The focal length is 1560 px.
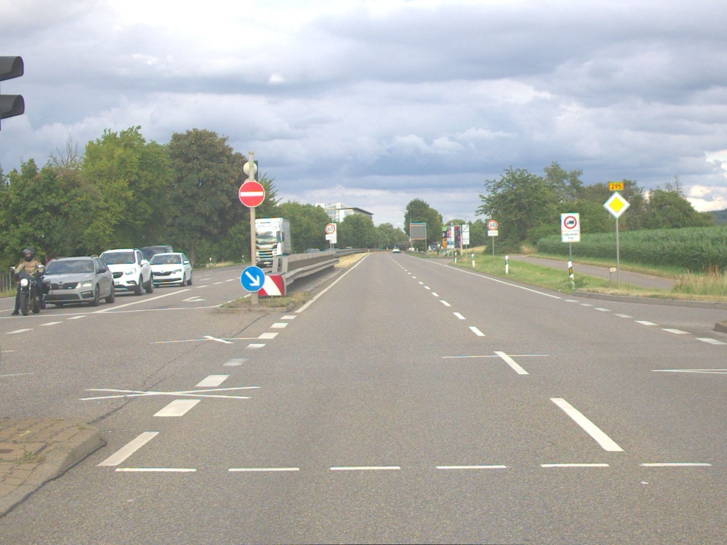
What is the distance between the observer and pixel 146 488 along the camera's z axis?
9939mm

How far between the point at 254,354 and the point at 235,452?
10685mm

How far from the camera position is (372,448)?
11.8 metres

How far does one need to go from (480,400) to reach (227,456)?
460 cm

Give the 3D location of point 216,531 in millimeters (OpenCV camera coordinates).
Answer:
(-799, 1393, 8450)

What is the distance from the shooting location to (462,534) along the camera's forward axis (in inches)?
324

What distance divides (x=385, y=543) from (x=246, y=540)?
72 cm

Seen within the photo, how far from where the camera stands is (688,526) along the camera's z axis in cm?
847

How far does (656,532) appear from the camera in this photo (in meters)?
8.31

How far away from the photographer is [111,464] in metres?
10.8

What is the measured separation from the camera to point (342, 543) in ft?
26.5

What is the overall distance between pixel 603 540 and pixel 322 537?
1.48m

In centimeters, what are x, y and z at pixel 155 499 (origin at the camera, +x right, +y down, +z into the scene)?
(-125, 136, 940)

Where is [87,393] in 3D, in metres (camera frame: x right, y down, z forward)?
(-2.88, 1.26, 16.33)

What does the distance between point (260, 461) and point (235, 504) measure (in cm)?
177

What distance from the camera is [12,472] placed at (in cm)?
1010

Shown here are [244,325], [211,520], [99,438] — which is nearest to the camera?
[211,520]

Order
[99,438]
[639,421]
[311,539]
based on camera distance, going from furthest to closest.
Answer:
[639,421]
[99,438]
[311,539]

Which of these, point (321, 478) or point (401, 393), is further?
point (401, 393)

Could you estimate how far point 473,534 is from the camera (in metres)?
8.22

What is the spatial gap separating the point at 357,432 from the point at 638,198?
34584 mm

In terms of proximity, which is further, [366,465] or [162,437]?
[162,437]
